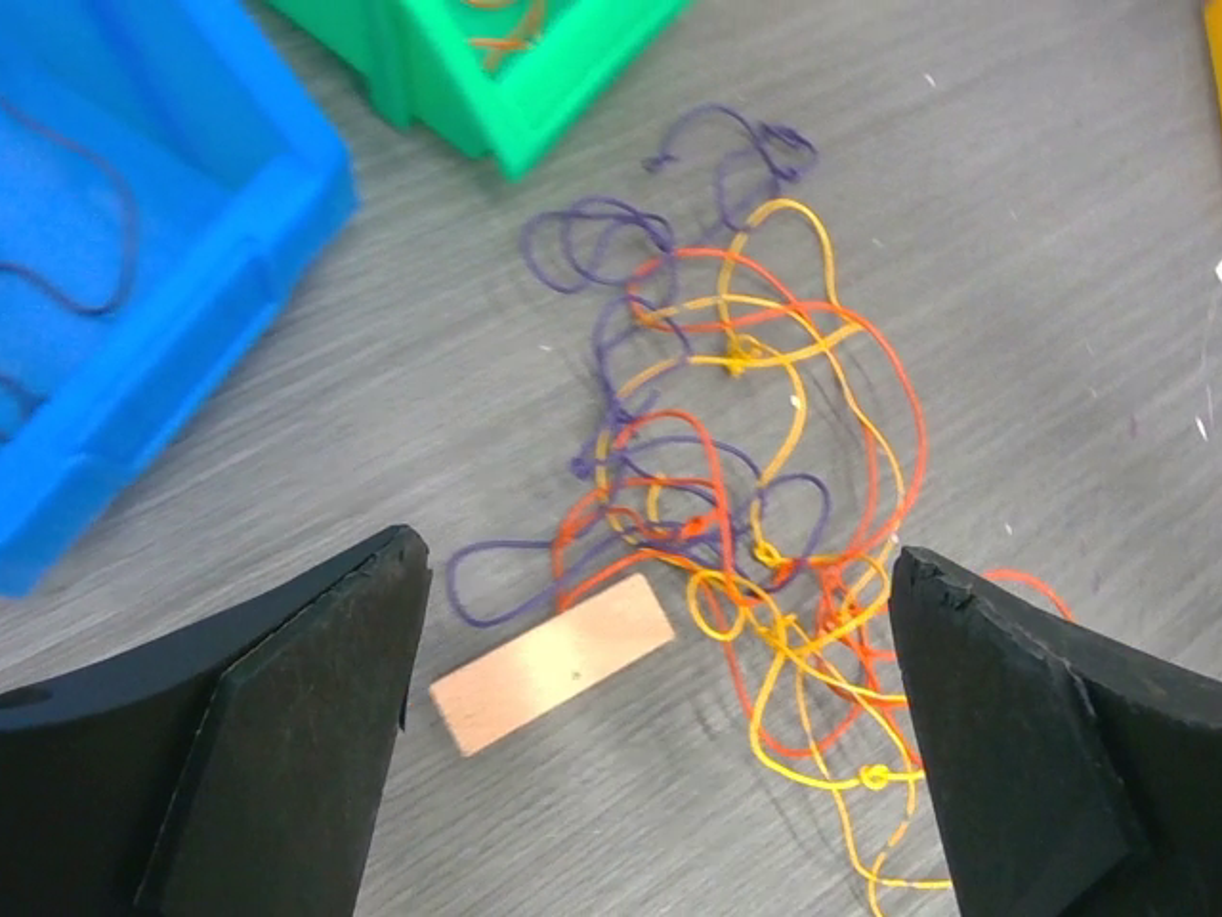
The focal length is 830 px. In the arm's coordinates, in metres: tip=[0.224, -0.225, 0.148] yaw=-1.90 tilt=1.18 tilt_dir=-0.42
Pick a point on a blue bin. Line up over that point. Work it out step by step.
Blue bin: at (35, 96)
Going straight down, the gripper lands at: (579, 627)
Offset right in the picture ≈ -0.190 m
Offset up in the picture ≈ 0.173 m
Picture right, in the arm's axes = (cos(yaw), sin(yaw)) = (cos(-1.90), sin(-1.90)) = (-0.323, -0.946)
Picture up, in the arm's axes = (-sin(yaw), cos(yaw)) = (0.946, -0.323)
Move = offset right × picture right + offset up × picture up = -0.190 × (-0.323, -0.946) + 0.173 × (0.946, -0.323) = (0.225, 0.124) m
Goal = tip + move = (0.224, -0.225) + (0.225, 0.124) = (0.449, -0.101) m
Distance to move = √(0.225² + 0.124²) = 0.257 m
Lined up before moving (within 0.02 m)? 0.257 ≥ 0.02, so no
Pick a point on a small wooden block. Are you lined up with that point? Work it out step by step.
Small wooden block: at (564, 658)
Going straight down, the gripper lands at: (579, 627)
Offset right in the picture ≈ -0.004 m
Offset up in the picture ≈ -0.009 m
Picture right, in the arm's axes = (cos(yaw), sin(yaw)) = (cos(-1.90), sin(-1.90)) = (-0.323, -0.946)
Picture up, in the arm's axes = (-sin(yaw), cos(yaw)) = (0.946, -0.323)
Move = offset right × picture right + offset up × picture up = -0.004 × (-0.323, -0.946) + (-0.009) × (0.946, -0.323) = (-0.007, 0.007) m
Goal = tip + move = (0.224, -0.225) + (-0.007, 0.007) = (0.217, -0.218) m
Distance to move = √((-0.007)² + 0.007²) = 0.010 m
Lined up (within 0.02 m)? 0.010 < 0.02, so yes
